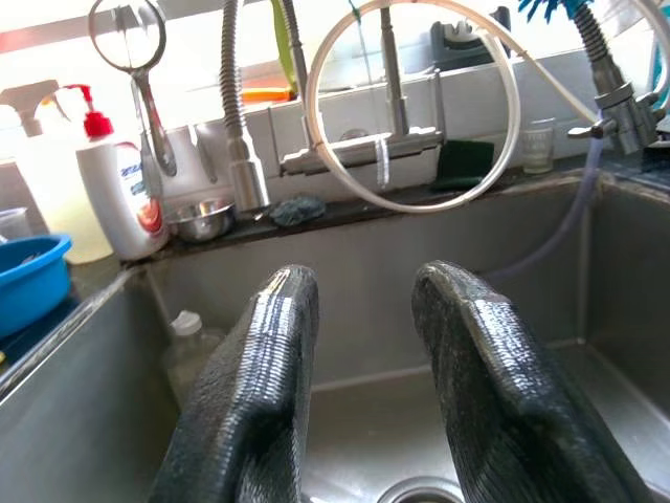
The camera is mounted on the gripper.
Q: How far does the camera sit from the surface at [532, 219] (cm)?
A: 48.7
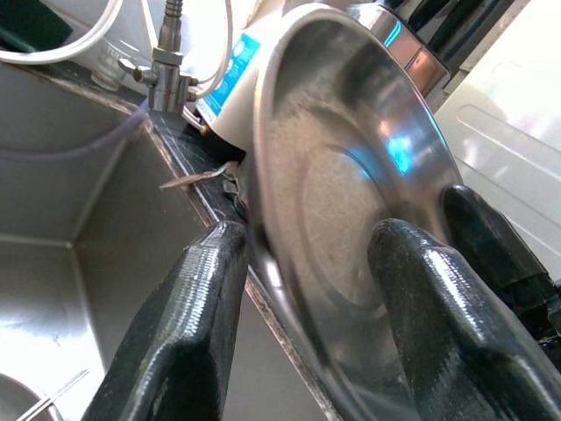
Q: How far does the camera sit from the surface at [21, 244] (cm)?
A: 45.6
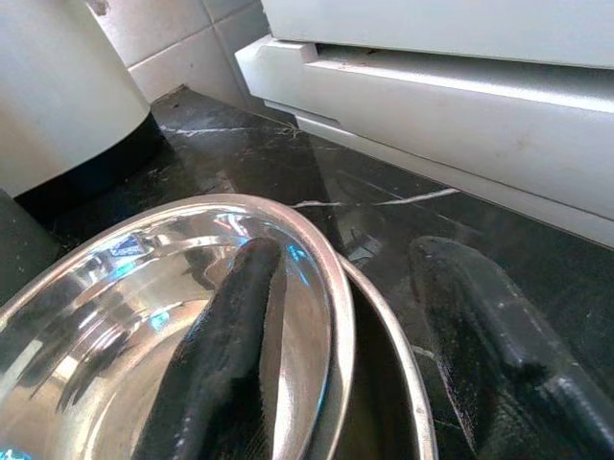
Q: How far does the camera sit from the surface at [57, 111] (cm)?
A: 28.9
